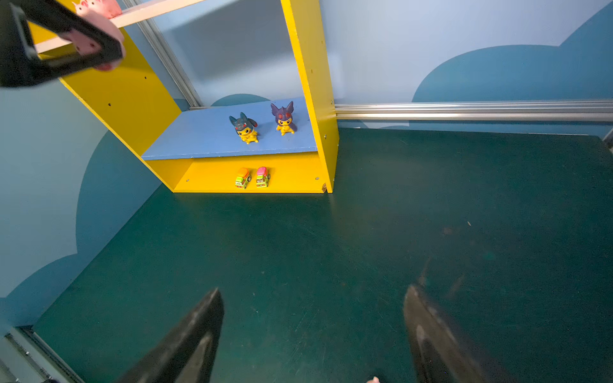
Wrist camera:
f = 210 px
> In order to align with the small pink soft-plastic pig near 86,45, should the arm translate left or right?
left
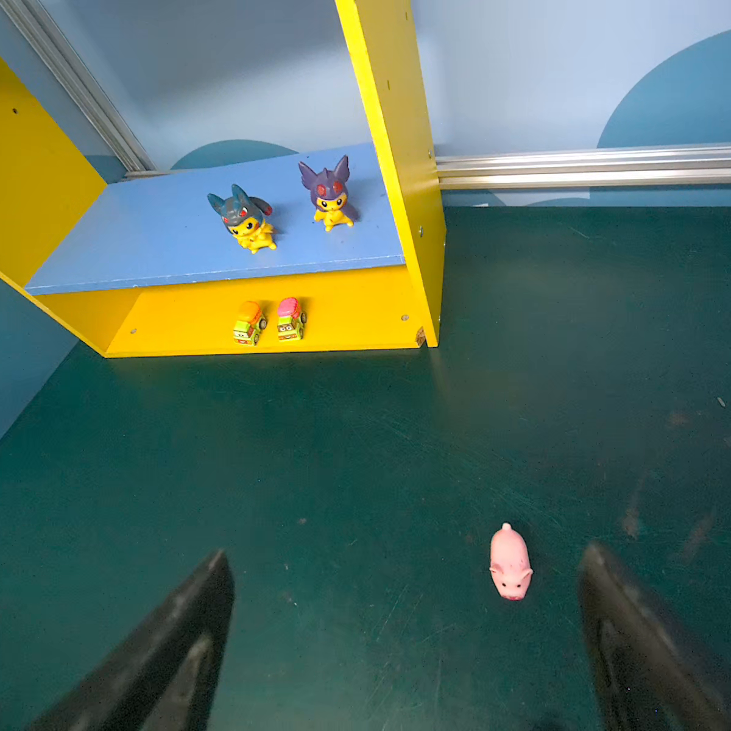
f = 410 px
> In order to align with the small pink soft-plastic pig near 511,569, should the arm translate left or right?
right
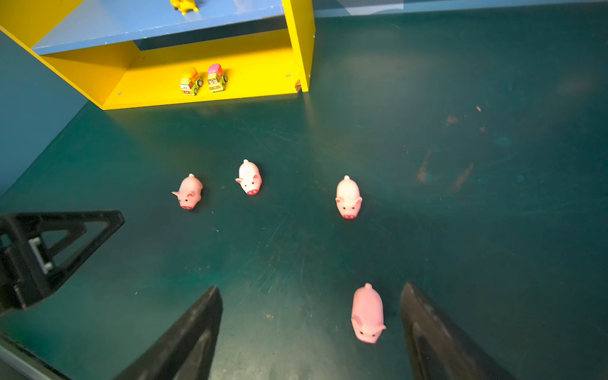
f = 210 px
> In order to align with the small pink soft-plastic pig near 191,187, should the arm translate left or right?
left
